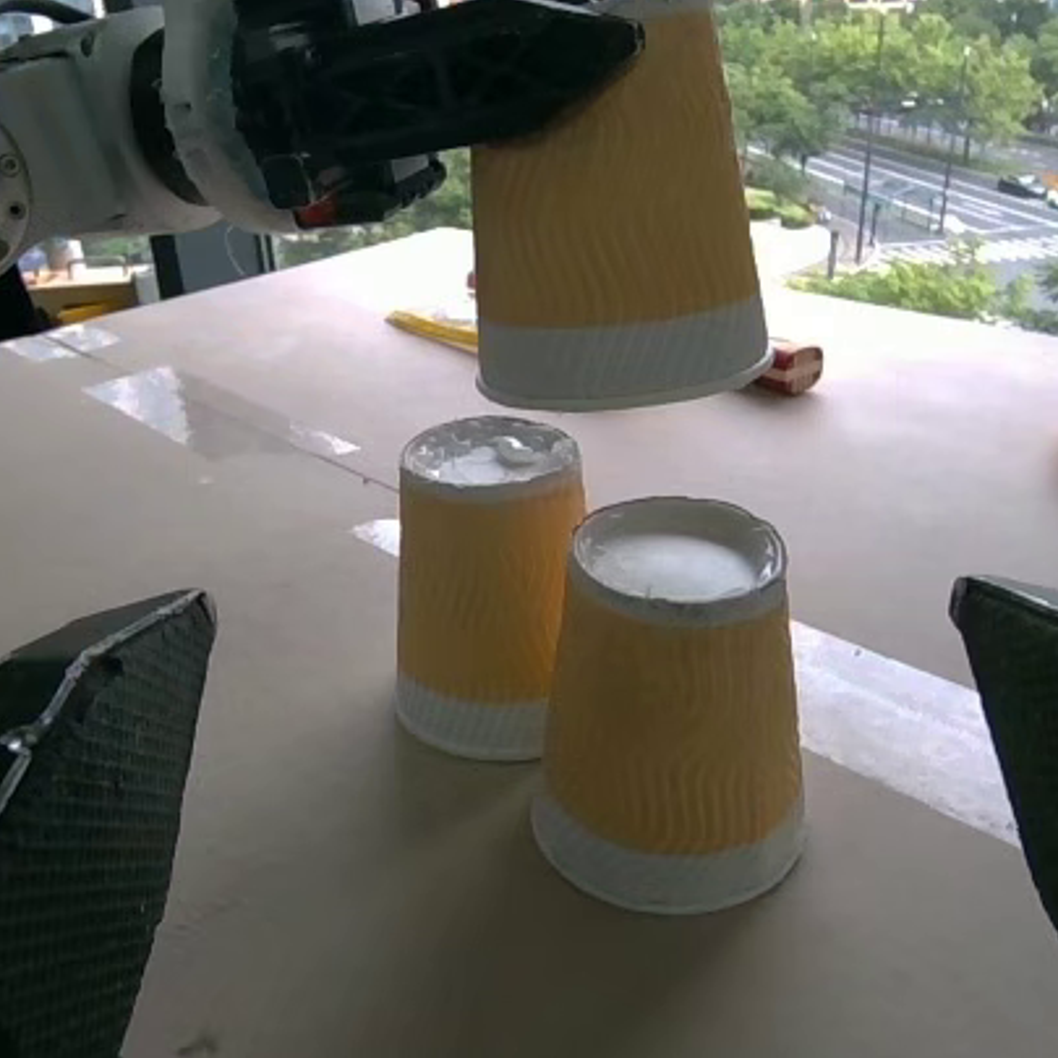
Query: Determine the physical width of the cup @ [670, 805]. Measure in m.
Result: 0.060 metres.
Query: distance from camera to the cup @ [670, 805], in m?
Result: 0.248 metres.
